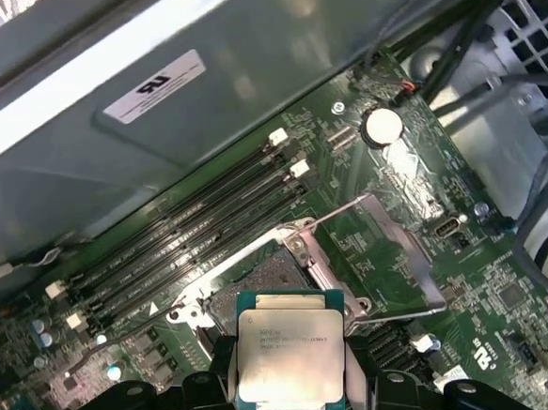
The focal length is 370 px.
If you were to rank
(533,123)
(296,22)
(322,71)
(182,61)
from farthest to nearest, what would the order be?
(533,123) > (322,71) > (296,22) > (182,61)

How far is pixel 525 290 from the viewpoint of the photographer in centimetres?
21.5

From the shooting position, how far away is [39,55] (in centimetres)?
6.7

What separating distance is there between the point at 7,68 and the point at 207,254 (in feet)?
0.51

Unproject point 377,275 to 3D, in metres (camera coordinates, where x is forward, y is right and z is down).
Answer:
(0.215, 0.059, 0.041)

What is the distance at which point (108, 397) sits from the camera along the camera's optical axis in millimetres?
102

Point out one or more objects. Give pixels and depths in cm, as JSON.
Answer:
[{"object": "cpu cover", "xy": [407, 252], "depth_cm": 21.5}]

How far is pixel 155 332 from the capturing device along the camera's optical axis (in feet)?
0.71

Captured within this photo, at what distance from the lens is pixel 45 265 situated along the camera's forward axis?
7.99 inches

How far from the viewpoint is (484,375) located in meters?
0.21

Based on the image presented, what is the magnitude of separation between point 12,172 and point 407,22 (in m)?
0.21

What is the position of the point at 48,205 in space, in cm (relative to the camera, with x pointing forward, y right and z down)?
(13.8, -8.5, 0.0)

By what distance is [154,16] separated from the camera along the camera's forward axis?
2.66 inches

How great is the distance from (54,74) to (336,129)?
16.8cm

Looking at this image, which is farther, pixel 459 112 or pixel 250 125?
pixel 459 112

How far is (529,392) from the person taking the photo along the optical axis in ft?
0.70

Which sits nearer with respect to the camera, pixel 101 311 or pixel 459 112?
pixel 101 311

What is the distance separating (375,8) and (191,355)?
0.20 meters
